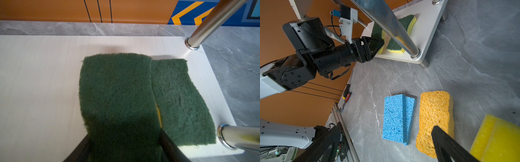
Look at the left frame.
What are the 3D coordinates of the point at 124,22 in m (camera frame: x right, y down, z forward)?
(-0.009, -0.185, 0.317)

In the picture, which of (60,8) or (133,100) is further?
(60,8)

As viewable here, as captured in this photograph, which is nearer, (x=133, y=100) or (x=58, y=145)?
(x=133, y=100)

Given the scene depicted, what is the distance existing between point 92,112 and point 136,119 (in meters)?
0.037

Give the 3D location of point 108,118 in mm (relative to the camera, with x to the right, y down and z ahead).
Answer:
(-15, 30, 75)

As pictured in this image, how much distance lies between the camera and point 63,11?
0.931 ft

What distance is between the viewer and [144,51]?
6.99 inches

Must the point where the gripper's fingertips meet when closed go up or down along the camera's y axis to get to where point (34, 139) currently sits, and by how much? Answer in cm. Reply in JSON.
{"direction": "down", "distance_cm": 2.1}

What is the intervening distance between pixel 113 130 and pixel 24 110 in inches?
5.64

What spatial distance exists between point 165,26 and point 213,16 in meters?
0.176

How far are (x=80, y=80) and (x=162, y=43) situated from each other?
17.1 centimetres

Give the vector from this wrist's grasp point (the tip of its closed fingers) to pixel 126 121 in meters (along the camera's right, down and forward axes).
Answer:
(0.001, -0.018, -0.018)

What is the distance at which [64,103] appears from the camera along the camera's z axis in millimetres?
134

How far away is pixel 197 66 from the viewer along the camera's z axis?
0.171 meters

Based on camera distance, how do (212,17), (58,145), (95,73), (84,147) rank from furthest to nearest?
(212,17) > (58,145) > (95,73) > (84,147)

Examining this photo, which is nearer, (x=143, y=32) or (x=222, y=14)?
(x=222, y=14)

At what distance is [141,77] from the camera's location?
88 millimetres

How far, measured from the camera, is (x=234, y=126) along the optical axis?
0.121 metres

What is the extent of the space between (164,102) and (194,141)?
0.052 metres

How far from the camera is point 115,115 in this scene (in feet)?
0.250

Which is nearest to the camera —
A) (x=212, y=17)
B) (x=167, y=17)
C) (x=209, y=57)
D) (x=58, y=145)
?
(x=58, y=145)

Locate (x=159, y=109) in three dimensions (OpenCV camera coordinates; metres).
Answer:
(0.042, 0.036, 0.116)

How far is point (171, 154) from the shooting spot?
6.2 cm

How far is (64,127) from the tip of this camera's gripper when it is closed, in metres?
0.088

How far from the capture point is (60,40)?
177mm

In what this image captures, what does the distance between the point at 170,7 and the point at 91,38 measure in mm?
269

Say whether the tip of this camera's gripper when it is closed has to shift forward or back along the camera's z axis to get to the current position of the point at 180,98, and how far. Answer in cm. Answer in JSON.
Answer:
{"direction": "forward", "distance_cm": 2.8}
